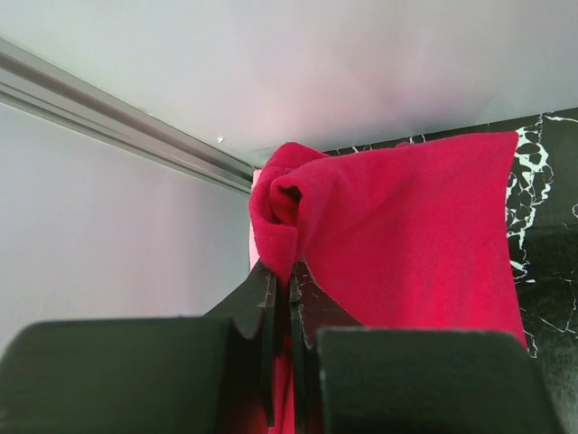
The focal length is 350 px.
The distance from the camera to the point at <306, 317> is 0.084 metres.
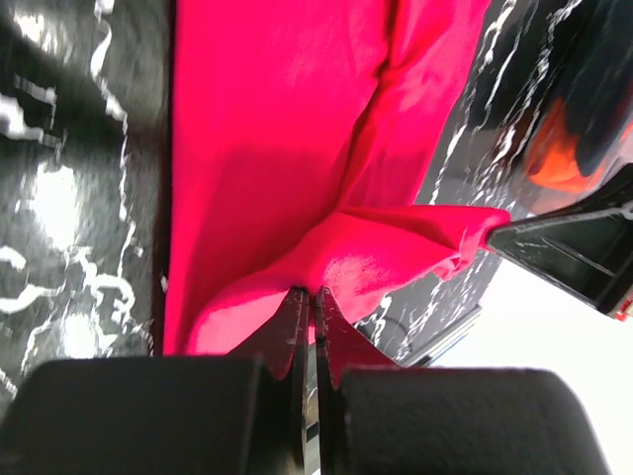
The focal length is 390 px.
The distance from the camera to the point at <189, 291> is 0.205 metres.
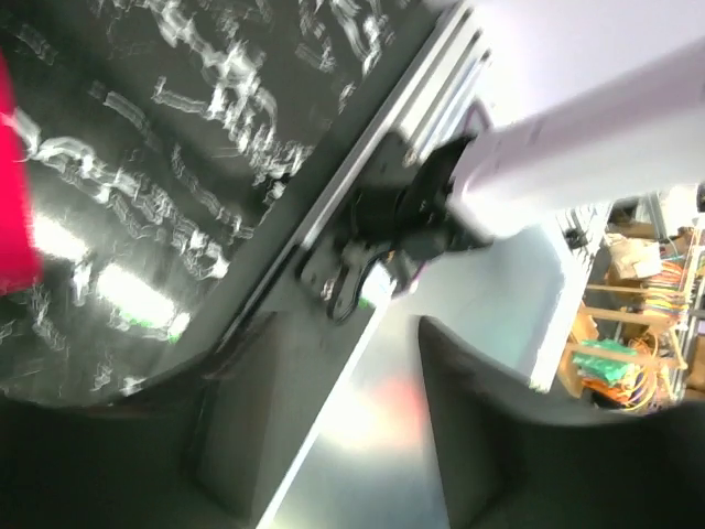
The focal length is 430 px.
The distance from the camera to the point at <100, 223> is 0.283 metres.
